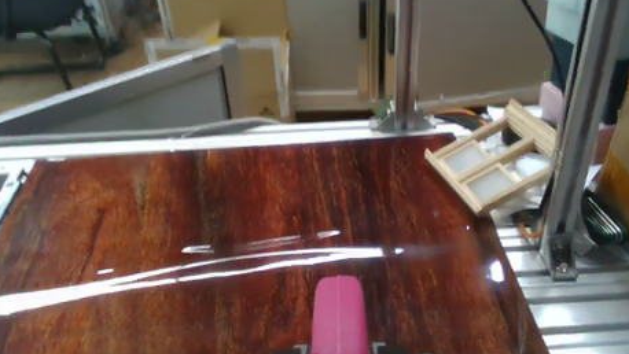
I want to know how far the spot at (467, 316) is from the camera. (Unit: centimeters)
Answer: 63.5cm.
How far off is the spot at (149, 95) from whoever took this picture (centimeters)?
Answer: 122.4cm.
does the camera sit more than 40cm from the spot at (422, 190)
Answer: Yep.
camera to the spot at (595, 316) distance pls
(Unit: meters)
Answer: 0.626m.
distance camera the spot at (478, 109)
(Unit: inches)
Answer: 92.8in.
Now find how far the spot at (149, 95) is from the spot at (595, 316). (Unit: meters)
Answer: 0.905m.
